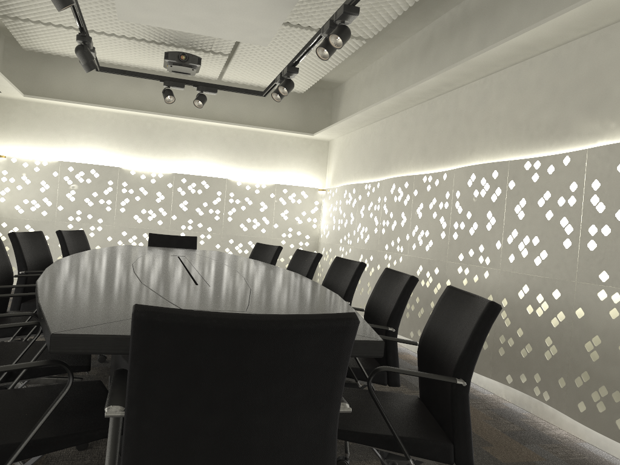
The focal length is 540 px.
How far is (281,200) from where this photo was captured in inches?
260

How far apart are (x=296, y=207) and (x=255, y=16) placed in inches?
136

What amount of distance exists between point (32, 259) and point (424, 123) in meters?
3.03

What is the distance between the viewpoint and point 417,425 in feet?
4.96

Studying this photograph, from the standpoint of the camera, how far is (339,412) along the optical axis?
1.08 metres

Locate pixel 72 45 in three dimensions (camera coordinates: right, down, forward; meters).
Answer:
(-2.31, -1.82, 5.23)

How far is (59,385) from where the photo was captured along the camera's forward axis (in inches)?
62.7

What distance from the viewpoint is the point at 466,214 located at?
3.57 m

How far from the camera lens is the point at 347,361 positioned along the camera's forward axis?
3.43 feet

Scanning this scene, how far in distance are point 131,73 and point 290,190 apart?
248 cm

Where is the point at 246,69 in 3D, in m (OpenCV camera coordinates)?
(-0.66, -1.69, 5.56)

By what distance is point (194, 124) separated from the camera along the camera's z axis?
6.28 metres

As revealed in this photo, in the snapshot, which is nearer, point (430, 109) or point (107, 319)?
point (107, 319)

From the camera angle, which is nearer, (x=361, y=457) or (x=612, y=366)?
(x=361, y=457)

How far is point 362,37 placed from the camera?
4450mm

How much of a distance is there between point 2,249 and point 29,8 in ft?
8.61

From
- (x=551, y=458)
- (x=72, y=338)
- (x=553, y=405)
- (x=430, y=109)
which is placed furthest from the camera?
(x=430, y=109)

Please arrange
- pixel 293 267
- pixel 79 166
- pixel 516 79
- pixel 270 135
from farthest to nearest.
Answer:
1. pixel 270 135
2. pixel 79 166
3. pixel 293 267
4. pixel 516 79

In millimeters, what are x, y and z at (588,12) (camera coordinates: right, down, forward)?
(1298, -1027, 2505)

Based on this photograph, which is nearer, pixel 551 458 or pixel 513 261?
pixel 551 458

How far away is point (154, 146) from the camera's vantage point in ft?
20.2

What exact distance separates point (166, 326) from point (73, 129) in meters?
5.69

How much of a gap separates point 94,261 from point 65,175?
3.57 meters
